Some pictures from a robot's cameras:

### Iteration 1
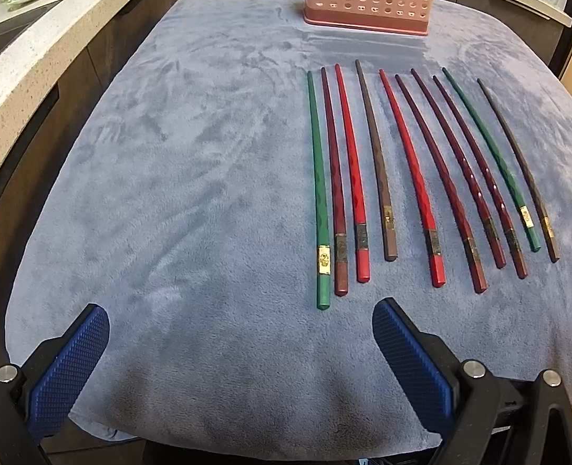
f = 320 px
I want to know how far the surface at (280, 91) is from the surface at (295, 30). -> 14.5 centimetres.
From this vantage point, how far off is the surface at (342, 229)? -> 21.1 centimetres.

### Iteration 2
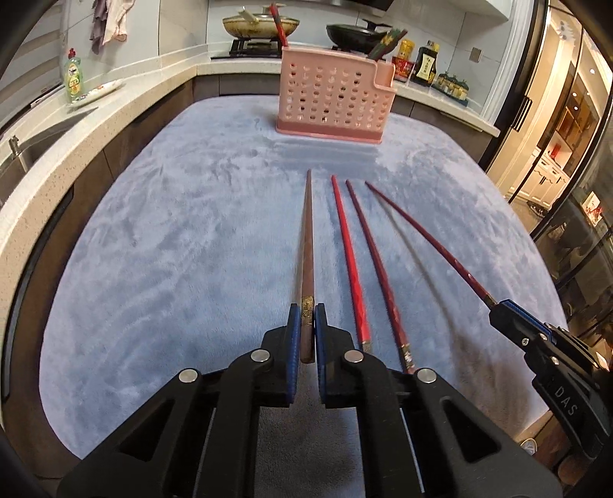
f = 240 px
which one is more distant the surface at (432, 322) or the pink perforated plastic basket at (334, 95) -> The pink perforated plastic basket at (334, 95).

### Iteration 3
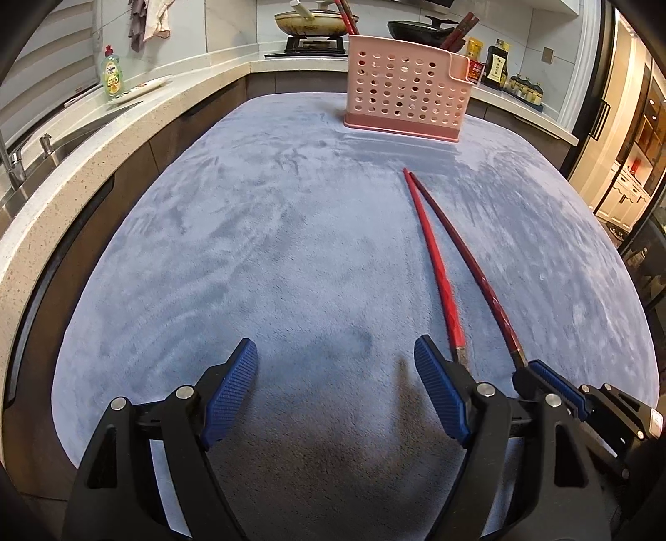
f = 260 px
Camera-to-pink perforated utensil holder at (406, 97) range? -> 28.5 centimetres.
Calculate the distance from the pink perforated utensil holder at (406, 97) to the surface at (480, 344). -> 32.1 centimetres.
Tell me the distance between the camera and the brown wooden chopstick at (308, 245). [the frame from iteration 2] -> 20.4 centimetres.
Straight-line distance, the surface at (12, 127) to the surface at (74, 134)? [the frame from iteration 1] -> 13.5 centimetres.
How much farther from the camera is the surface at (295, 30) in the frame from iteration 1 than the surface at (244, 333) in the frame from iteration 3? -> 21.8 centimetres.
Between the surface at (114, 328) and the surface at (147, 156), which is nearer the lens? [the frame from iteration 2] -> The surface at (114, 328).
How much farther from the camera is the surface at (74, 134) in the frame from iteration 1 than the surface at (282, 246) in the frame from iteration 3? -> 15.0 centimetres.
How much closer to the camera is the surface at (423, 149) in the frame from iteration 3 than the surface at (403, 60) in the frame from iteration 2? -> 55.2 centimetres.
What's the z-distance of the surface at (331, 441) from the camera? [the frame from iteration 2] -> 11.4 centimetres.
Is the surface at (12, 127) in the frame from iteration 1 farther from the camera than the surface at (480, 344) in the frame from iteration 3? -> Yes.
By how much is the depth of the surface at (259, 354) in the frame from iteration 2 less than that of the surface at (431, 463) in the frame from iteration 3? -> 2.0 centimetres.
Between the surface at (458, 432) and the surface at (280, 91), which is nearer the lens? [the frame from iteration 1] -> The surface at (458, 432).
